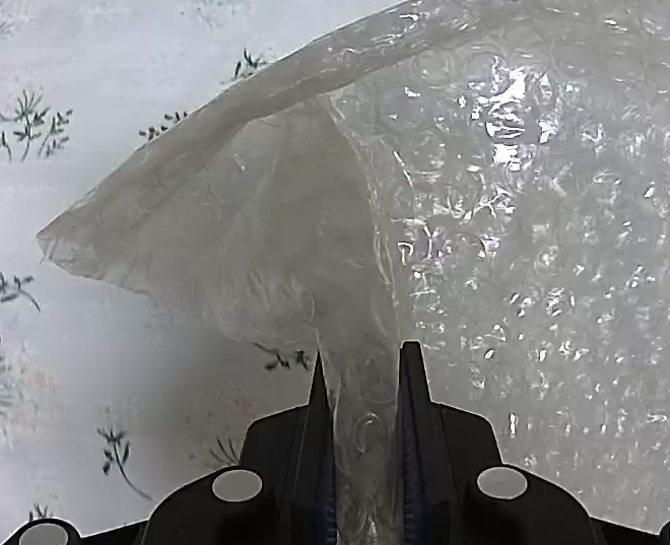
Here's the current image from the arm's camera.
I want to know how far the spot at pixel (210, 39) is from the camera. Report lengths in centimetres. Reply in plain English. About 28.1cm.
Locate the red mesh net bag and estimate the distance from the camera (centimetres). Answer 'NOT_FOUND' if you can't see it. NOT_FOUND
